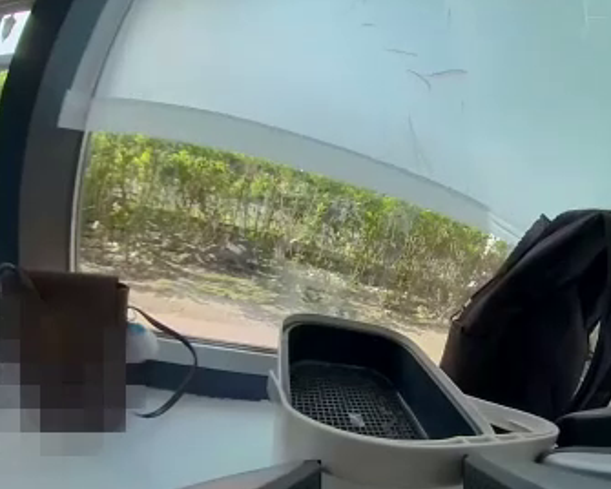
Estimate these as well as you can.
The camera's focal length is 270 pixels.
From this vantage point, how far off is the backpack?
around 30.3 centimeters
From the camera, how far is pixel (593,464)?
around 4.7 centimeters
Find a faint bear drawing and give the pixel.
I can't spot any faint bear drawing.
